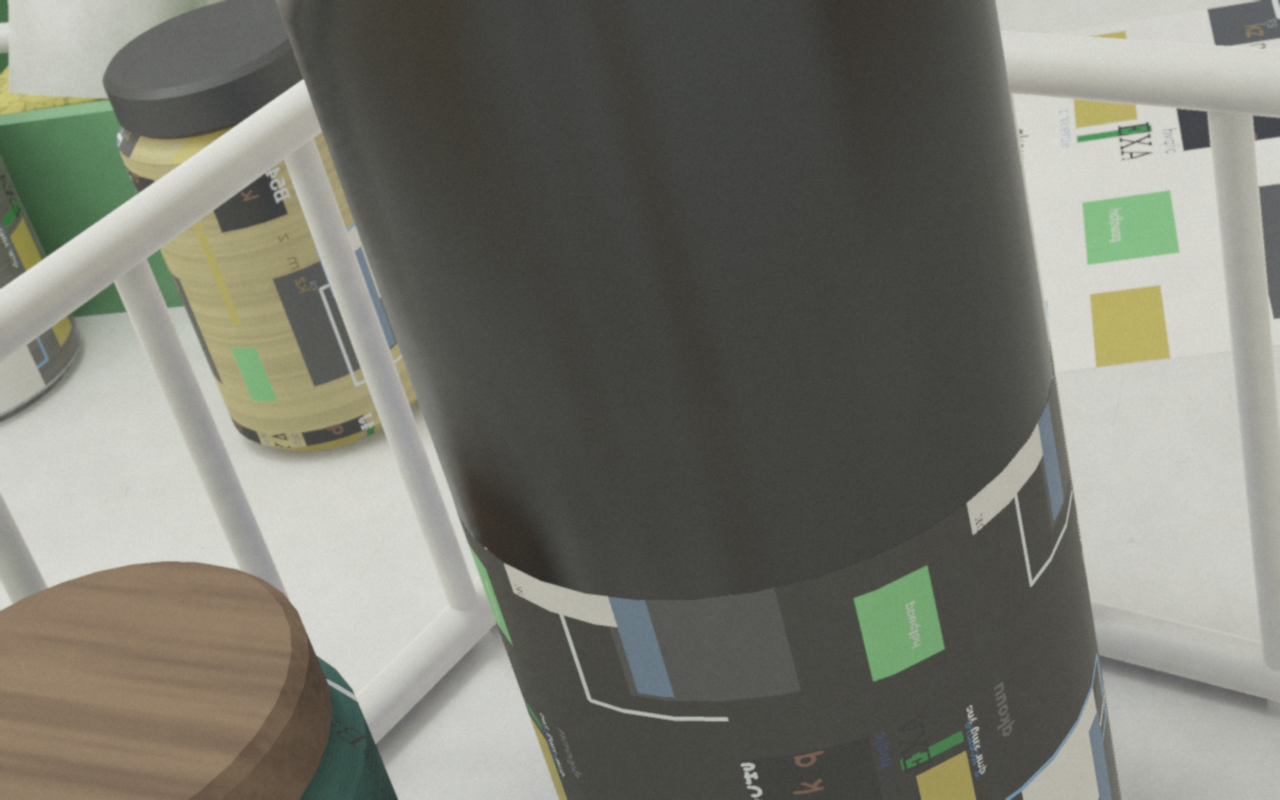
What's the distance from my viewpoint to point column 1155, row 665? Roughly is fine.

452 mm

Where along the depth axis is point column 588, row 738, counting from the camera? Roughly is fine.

294 mm

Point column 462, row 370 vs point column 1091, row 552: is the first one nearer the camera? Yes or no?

Yes

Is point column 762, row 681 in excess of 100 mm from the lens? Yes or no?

Yes

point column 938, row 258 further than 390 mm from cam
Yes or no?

No

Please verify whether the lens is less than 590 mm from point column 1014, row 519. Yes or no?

Yes

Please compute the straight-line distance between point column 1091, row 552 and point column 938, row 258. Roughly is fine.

261 mm

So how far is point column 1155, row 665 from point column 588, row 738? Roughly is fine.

198 mm

